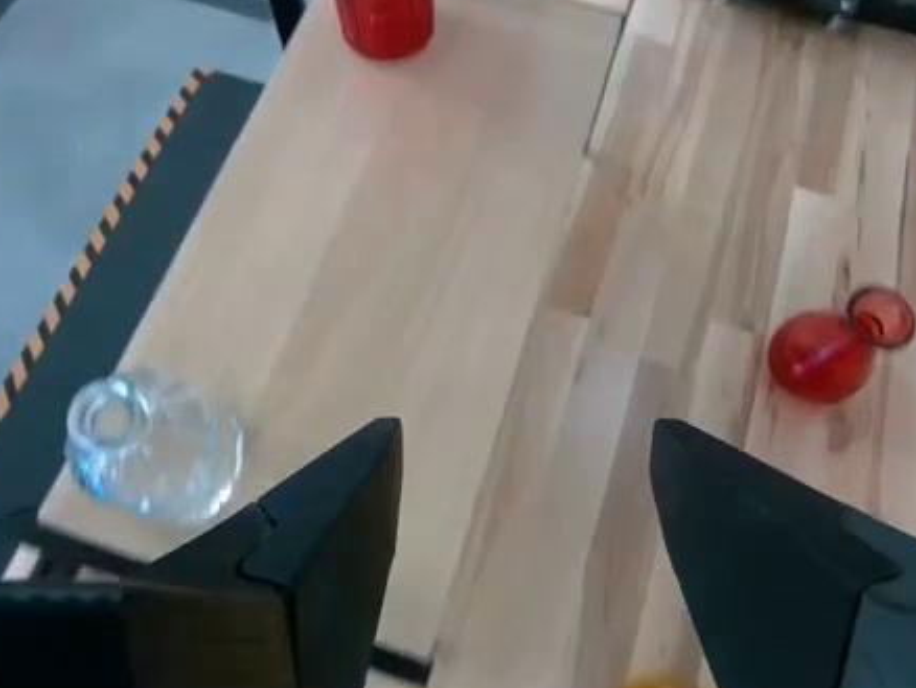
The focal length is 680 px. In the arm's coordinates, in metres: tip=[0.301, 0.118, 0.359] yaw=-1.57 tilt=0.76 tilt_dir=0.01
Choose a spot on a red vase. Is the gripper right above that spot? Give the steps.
Red vase: at (827, 344)
Spot straight below the gripper: (497, 583)
Gap right in the image ≈ 0.220 m
Gap up in the image ≈ 0.147 m
Image right, in the arm's axes = (cos(yaw), sin(yaw)) = (cos(-1.57), sin(-1.57)) = (0.001, -1.000)
Image up, in the arm's axes = (-sin(yaw), cos(yaw)) = (1.000, 0.001)
Move = gap right × image right + gap up × image up = 0.220 × (0.001, -1.000) + 0.147 × (1.000, 0.001) = (0.147, -0.220) m
Goal = tip + move = (0.301, 0.118) + (0.147, -0.220) = (0.448, -0.102) m
Length of the move = √(0.147² + (-0.220)²) = 0.265 m
Lined up (within 0.02 m)? 0.265 ≥ 0.02, so no
